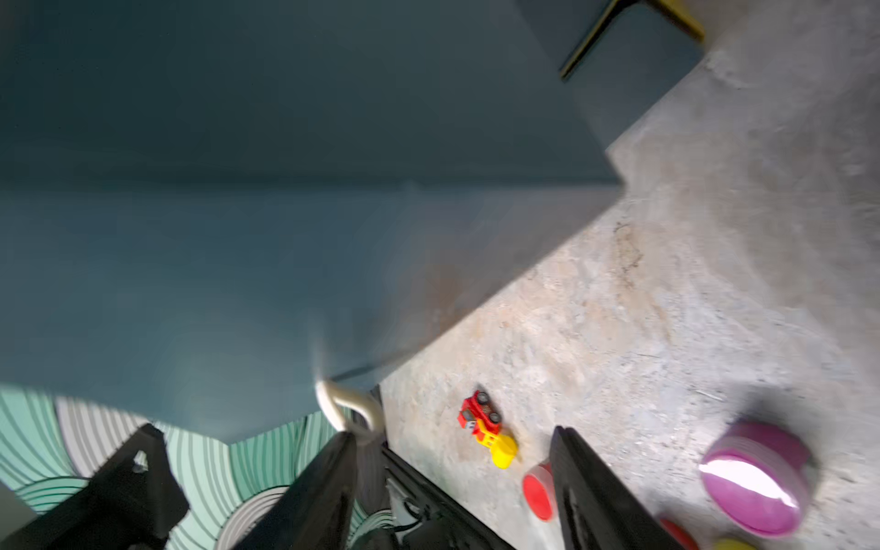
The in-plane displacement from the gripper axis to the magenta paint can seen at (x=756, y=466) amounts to 13.3cm right and 4.1cm down.
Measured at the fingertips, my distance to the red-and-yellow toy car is 23.5cm.
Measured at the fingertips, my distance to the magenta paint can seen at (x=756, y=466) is 14.1cm.
